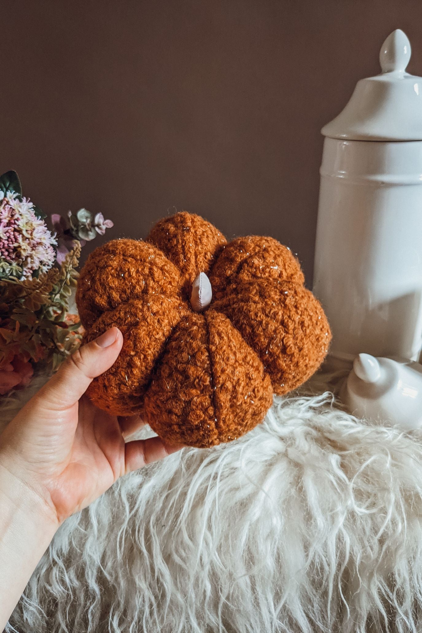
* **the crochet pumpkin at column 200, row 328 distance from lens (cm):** 39.1
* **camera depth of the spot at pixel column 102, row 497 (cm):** 48.8
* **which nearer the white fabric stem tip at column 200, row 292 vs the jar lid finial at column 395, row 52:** white fabric stem tip
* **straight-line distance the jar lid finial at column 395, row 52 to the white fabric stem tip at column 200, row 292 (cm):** 26.8
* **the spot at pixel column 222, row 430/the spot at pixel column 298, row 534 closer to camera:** spot at pixel column 222, row 430
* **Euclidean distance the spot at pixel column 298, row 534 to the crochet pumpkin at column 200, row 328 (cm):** 15.9
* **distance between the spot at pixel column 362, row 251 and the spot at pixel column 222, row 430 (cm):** 24.1
